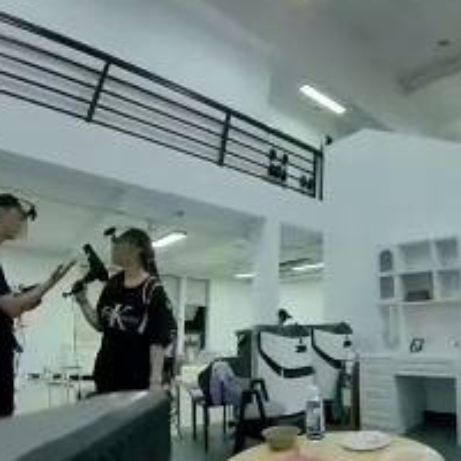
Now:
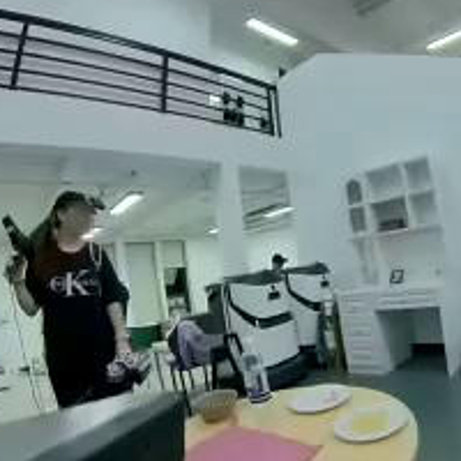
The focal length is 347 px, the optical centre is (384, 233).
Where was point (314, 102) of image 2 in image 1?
[359, 174]
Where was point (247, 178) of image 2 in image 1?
[287, 234]
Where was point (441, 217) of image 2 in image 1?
out of view
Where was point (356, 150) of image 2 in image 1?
[392, 223]
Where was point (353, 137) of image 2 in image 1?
[390, 210]
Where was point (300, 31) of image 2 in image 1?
[348, 101]
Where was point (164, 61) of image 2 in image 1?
[227, 117]
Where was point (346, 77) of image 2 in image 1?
[390, 154]
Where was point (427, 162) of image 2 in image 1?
[457, 242]
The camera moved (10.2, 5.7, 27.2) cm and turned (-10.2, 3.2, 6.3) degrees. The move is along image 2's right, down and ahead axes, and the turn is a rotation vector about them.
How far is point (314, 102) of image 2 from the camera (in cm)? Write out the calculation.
In image 1: (359, 174)
Lens distortion: too large to triangulate
Depth ≈ 368.6 cm
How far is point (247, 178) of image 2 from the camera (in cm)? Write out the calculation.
In image 1: (287, 234)
Lens distortion: too large to triangulate
Depth ≈ 403.7 cm
